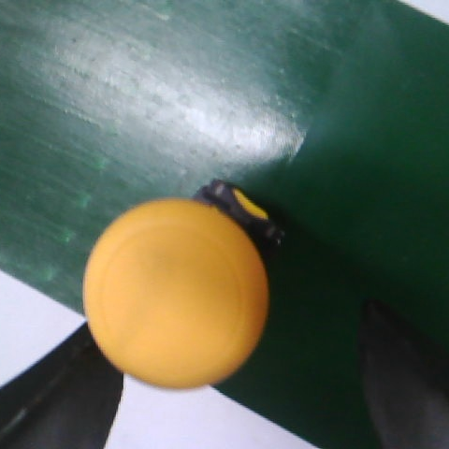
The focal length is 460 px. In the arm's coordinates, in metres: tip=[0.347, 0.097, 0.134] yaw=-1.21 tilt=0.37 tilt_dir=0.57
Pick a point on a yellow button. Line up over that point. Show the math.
Yellow button: at (177, 299)
Where the gripper would land: (246, 338)
Error right in the image ≈ -0.008 m
Error up in the image ≈ 0.018 m
Image right, in the arm's axes = (cos(yaw), sin(yaw)) = (cos(-1.21), sin(-1.21)) = (0.353, -0.936)
Image up, in the arm's axes = (-sin(yaw), cos(yaw)) = (0.936, 0.353)
Move = error right × image right + error up × image up = -0.008 × (0.353, -0.936) + 0.018 × (0.936, 0.353) = (0.014, 0.014) m
Goal = tip + move = (0.347, 0.097) + (0.014, 0.014) = (0.361, 0.111) m
Distance to move = √(0.014² + 0.014²) = 0.01980 m
Lined up already (within 0.02 m)? 0.01980 < 0.02, so yes
